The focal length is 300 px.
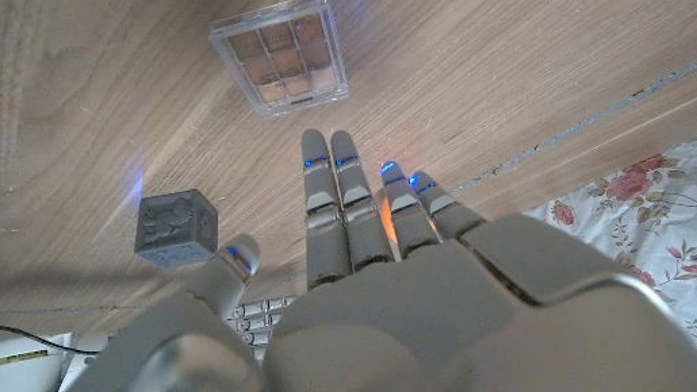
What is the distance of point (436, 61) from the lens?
0.760 feet

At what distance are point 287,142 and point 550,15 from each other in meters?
0.229

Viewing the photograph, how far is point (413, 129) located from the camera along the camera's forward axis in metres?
0.300

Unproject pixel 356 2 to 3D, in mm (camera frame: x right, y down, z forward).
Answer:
(5, -109, 182)

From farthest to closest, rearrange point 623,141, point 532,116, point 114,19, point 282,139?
point 623,141 → point 532,116 → point 282,139 → point 114,19

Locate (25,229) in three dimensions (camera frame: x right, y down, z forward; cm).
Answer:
(-32.4, 3.0, 32.4)

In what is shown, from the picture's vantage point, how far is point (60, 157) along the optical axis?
24.8cm

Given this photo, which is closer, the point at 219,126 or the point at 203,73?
the point at 203,73

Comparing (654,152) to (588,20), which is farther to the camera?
(654,152)

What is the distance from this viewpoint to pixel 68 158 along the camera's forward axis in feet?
0.823

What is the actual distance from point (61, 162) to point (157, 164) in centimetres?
6.4

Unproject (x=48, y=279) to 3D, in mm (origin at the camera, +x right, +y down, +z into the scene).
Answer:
(-404, 102, 434)

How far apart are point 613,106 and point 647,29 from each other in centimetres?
11.4

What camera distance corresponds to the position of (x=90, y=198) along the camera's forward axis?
298 millimetres

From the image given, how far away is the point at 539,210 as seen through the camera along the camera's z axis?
0.600m

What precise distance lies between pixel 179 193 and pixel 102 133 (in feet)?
0.306

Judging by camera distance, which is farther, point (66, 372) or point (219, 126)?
point (66, 372)

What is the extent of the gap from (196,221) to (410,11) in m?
0.260

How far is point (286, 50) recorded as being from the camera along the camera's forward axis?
0.194 m

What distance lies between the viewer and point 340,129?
279mm

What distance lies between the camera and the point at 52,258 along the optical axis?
389mm

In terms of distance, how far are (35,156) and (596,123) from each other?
1.843ft

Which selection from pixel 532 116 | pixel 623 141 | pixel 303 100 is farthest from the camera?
pixel 623 141
